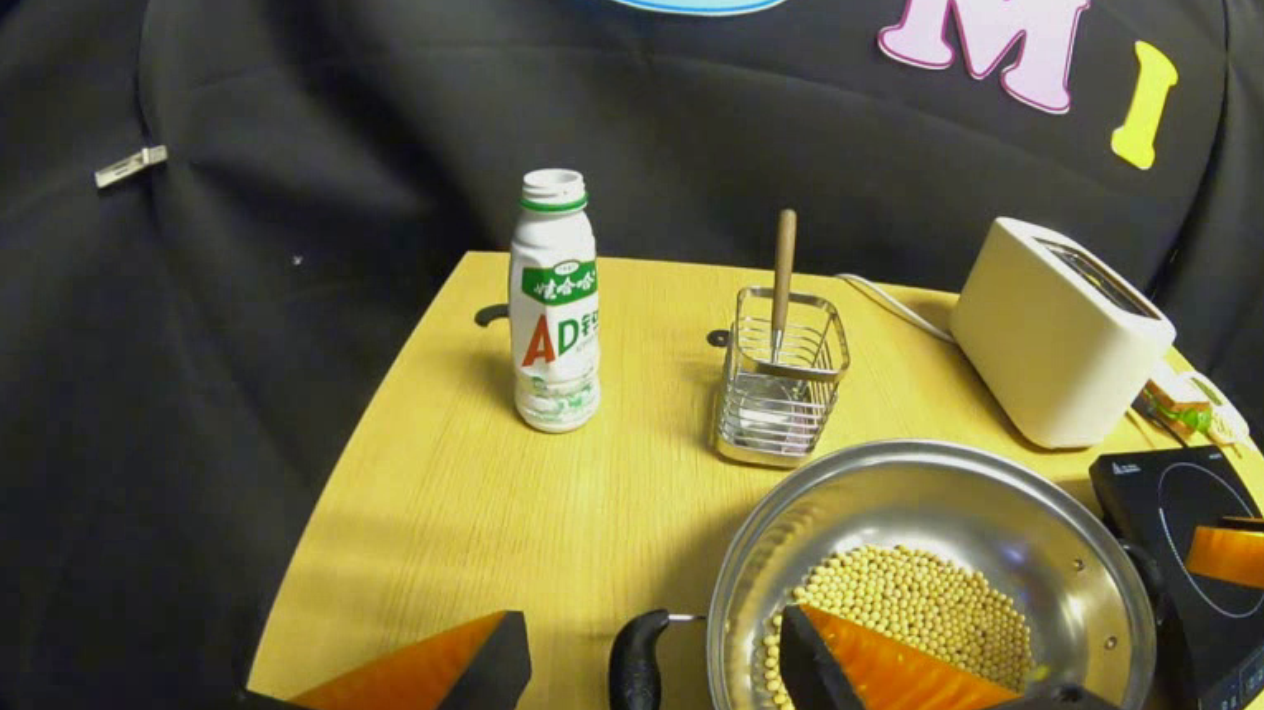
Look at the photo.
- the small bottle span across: 2.1 inches
